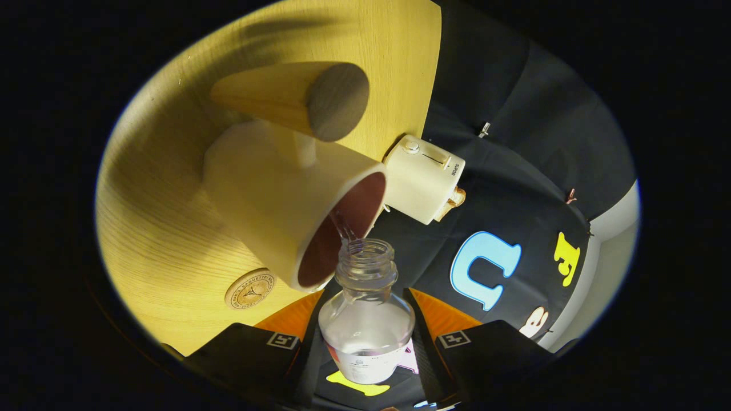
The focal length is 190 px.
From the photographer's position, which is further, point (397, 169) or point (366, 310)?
point (397, 169)

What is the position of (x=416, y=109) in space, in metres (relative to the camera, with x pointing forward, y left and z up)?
(0.387, -0.112, 0.293)

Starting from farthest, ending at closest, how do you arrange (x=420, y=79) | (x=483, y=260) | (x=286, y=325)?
(x=483, y=260) → (x=420, y=79) → (x=286, y=325)

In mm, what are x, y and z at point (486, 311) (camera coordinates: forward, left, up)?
(505, -436, -424)

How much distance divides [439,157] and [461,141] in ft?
2.13

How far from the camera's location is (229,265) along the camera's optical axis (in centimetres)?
14.5

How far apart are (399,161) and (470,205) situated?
18.77 inches

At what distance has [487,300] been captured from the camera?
52.1cm

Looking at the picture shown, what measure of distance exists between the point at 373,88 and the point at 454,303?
2.320ft

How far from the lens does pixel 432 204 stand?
0.39 metres

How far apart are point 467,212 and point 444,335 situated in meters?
0.69

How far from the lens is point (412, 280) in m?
0.57

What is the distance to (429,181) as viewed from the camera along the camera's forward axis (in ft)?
1.13

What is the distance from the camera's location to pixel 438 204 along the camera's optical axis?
1.220 ft

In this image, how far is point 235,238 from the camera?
14.3 centimetres

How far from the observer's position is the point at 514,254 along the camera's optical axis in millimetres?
580

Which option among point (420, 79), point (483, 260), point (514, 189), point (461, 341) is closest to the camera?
point (461, 341)

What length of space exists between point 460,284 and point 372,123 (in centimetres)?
61.7

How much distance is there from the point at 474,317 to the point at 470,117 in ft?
3.35

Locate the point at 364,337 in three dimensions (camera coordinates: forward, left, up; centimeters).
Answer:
(8.2, 0.3, -7.9)

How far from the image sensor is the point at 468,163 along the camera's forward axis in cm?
80.4

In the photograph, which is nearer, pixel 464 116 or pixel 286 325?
pixel 286 325
